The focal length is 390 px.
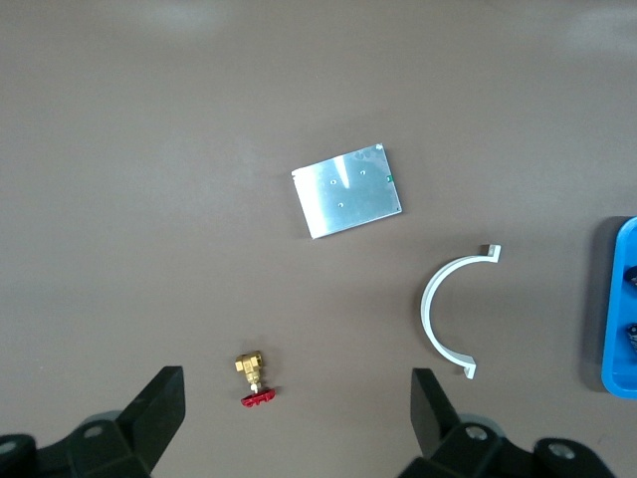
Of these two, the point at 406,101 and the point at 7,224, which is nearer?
the point at 406,101

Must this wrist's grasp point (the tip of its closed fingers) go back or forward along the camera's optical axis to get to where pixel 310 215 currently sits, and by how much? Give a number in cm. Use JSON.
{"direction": "forward", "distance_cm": 37.2}

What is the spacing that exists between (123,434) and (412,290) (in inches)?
19.87

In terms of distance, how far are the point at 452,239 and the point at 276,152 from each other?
0.29 meters

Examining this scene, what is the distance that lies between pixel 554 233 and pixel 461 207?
0.467ft

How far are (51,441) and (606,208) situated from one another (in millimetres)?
933

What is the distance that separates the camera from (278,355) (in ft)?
1.95

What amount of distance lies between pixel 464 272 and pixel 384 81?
30.2 cm

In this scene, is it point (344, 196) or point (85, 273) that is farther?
point (85, 273)

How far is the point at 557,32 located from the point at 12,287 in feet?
2.95

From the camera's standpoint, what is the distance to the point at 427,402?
124 mm

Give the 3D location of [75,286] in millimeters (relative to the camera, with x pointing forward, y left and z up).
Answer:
(598, 385, -67)

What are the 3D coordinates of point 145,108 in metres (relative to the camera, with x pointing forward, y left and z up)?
(0.570, 0.261, 0.201)

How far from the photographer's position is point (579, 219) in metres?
0.56

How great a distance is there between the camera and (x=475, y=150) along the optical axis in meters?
0.56

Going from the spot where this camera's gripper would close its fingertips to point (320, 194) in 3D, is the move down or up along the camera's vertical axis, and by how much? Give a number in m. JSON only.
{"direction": "up", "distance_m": 0.129}

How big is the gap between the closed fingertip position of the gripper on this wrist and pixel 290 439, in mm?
509

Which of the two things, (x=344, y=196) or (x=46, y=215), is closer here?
(x=344, y=196)

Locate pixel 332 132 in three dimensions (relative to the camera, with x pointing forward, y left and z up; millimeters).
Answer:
(562, -16, 161)

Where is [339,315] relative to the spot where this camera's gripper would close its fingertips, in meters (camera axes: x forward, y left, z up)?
(0.422, -0.038, -0.047)

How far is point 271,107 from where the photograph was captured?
56.2cm

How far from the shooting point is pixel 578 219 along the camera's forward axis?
1.831 ft

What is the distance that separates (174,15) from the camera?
0.56 metres

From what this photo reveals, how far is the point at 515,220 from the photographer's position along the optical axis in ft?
1.84

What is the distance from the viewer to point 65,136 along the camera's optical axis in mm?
578
